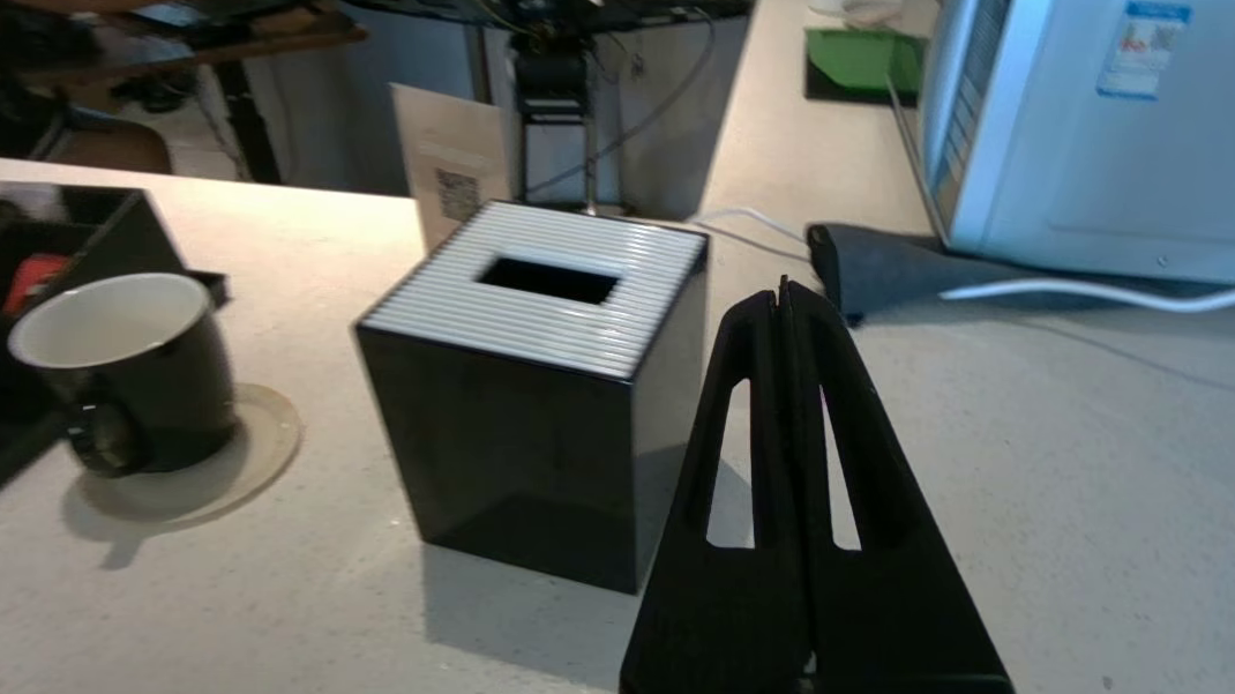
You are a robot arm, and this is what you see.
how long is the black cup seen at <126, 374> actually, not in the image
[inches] 4.6 in
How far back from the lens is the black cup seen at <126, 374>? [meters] 0.385 m
